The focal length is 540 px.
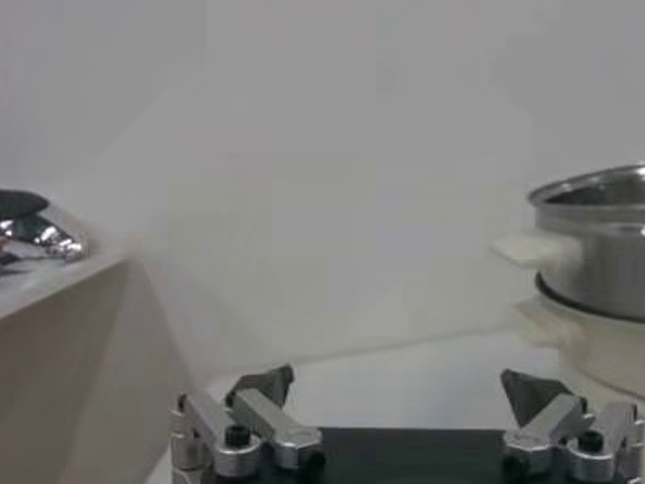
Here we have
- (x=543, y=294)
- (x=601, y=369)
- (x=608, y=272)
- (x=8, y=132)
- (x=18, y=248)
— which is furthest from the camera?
(x=8, y=132)

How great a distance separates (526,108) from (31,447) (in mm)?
861

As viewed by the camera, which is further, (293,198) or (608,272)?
(293,198)

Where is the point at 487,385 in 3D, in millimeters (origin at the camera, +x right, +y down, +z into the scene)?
(185, 160, 580)

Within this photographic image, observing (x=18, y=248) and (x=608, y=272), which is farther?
(x=18, y=248)

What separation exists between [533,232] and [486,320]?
0.360 meters

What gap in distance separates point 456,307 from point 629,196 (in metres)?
0.297

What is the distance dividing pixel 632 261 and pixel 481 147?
408 mm

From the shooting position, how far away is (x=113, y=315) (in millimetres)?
789

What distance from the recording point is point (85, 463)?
2.738ft

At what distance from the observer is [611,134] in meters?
0.670

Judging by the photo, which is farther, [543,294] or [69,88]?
[69,88]

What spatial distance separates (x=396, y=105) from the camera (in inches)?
27.43

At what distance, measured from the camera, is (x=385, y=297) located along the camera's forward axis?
2.434 feet

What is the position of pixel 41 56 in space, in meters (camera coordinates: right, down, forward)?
(-0.363, -0.242, 0.738)

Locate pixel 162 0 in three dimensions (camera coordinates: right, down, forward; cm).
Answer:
(-20.2, -30.7, 70.9)

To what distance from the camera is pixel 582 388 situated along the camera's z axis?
38.5cm

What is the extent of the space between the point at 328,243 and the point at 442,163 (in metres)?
0.188

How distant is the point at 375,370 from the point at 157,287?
32.7cm

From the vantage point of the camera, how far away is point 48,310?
79.4 cm

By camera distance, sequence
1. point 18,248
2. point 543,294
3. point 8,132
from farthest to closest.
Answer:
point 8,132, point 18,248, point 543,294

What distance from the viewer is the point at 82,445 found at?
83.0 centimetres

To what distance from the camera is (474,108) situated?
686 millimetres
